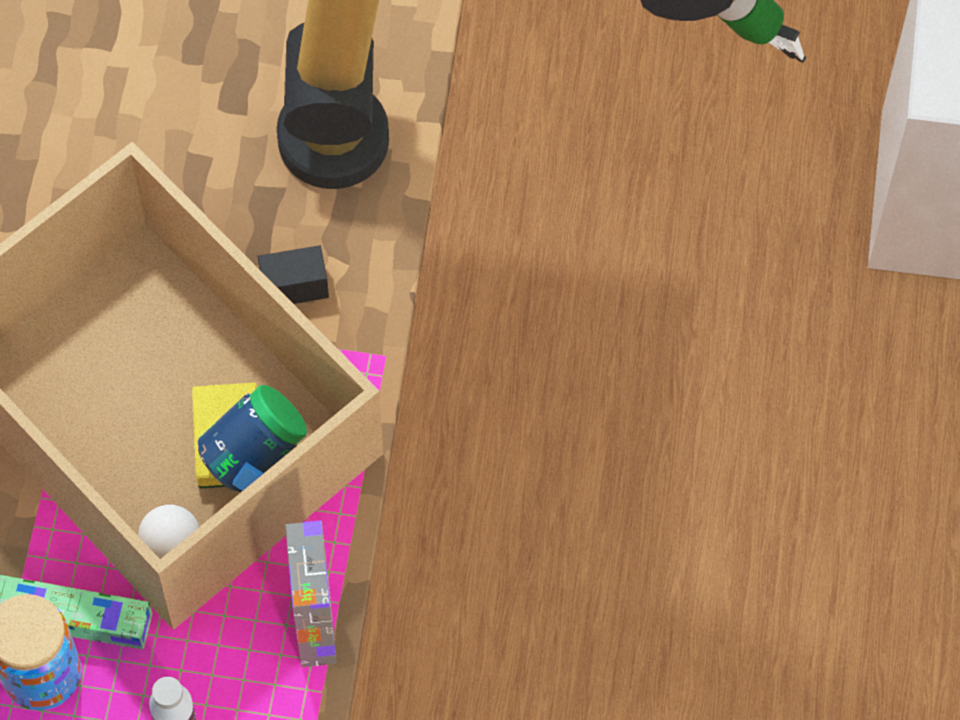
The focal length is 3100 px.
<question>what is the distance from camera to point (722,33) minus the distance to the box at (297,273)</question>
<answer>around 117 cm</answer>
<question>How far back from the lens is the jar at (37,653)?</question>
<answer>around 314 cm</answer>
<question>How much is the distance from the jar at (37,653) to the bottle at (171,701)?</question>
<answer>around 15 cm</answer>
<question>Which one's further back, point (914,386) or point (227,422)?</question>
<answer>point (914,386)</answer>
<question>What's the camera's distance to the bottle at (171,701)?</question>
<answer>around 313 cm</answer>
